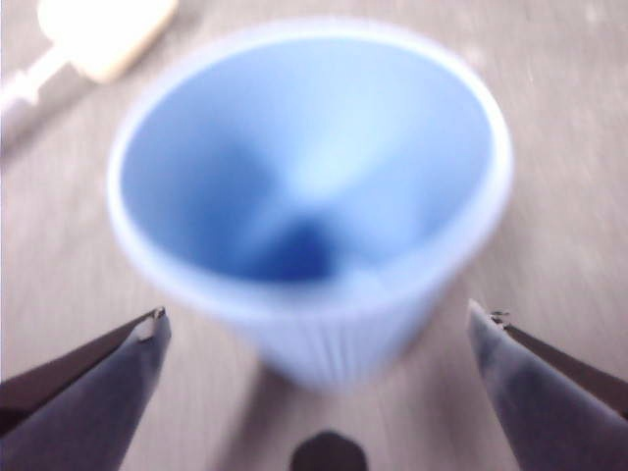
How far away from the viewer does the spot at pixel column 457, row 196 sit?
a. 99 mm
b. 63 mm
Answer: a.
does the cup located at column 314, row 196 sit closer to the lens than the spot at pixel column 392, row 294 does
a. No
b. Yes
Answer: a.
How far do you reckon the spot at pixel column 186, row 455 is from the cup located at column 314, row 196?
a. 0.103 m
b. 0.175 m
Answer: a.
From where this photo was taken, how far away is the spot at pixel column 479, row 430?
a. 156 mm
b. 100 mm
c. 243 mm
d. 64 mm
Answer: a.
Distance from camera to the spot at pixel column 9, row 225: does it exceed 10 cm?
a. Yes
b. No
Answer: a.
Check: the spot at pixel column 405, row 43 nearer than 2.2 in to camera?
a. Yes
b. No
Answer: b.
